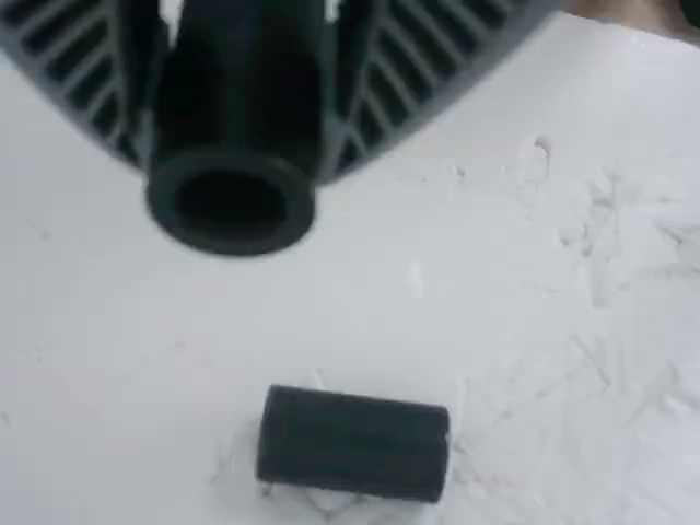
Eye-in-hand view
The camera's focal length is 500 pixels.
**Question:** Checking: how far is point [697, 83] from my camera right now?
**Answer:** 191 millimetres or so.

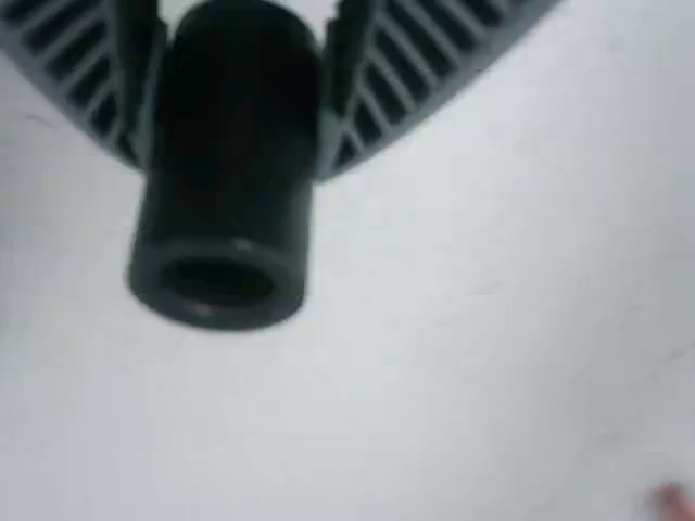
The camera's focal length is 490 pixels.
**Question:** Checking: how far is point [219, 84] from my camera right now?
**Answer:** 110 millimetres or so.

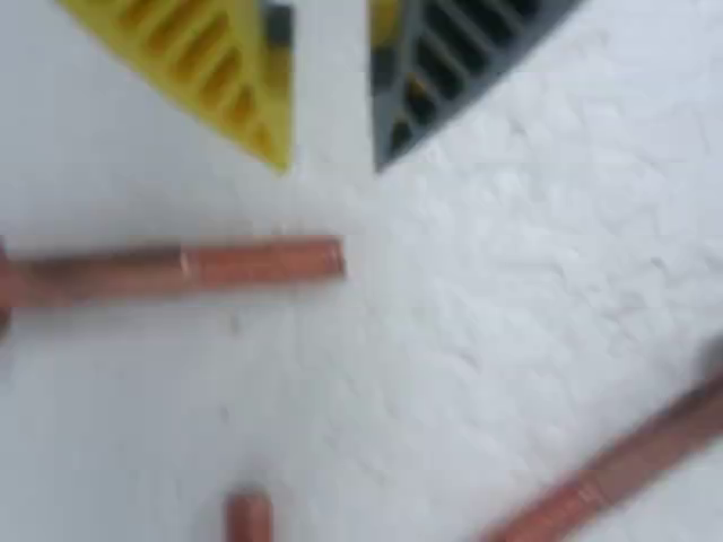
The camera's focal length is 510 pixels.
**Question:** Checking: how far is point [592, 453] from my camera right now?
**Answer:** 193 millimetres or so.

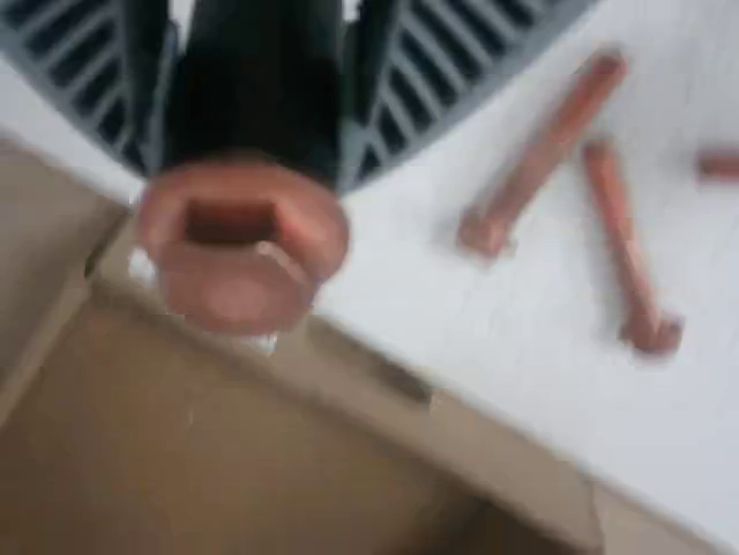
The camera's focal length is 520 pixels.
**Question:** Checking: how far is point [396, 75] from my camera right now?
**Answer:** 99 millimetres or so.

